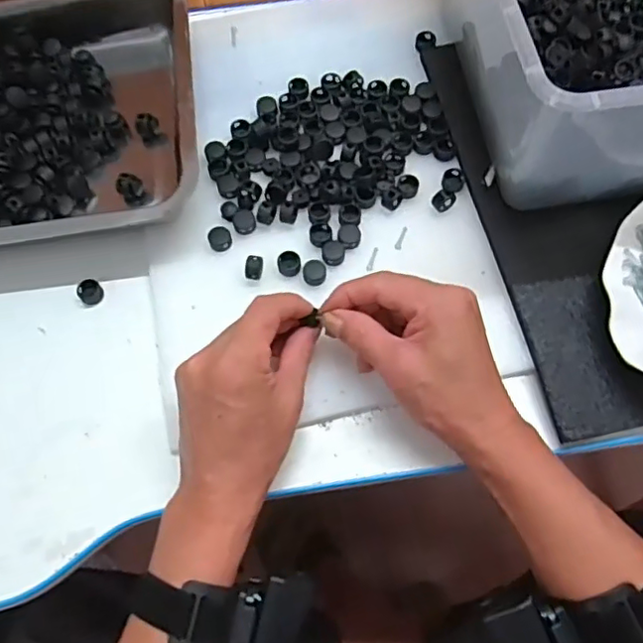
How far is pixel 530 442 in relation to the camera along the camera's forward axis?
0.358m

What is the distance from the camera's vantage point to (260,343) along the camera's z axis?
1.112 feet

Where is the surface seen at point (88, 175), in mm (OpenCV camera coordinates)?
(-188, -118, 488)

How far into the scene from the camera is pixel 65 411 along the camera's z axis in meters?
0.421

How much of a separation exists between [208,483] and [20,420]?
166mm

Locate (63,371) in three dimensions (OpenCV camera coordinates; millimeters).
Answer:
(-184, 36, 431)

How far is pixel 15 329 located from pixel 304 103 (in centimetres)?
28.3

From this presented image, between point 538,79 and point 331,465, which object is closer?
point 538,79

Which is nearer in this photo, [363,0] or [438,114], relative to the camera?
[438,114]

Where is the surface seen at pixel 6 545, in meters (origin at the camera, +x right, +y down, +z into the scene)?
(-0.201, 0.143, 0.386)

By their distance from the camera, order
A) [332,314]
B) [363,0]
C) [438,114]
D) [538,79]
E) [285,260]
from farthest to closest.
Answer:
[363,0], [438,114], [285,260], [332,314], [538,79]

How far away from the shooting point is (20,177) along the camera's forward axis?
468 millimetres

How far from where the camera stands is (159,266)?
0.449 metres

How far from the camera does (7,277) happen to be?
515mm

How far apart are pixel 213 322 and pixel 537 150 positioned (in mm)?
244

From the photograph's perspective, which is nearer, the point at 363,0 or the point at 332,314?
the point at 332,314

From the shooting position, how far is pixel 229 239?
1.480 ft

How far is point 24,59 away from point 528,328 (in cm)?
46.6

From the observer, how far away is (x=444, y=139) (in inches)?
18.99

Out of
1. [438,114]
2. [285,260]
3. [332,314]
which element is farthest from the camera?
[438,114]

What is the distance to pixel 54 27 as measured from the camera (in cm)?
51.9

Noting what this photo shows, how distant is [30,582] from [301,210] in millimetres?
308

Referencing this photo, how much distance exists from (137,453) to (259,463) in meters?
0.106
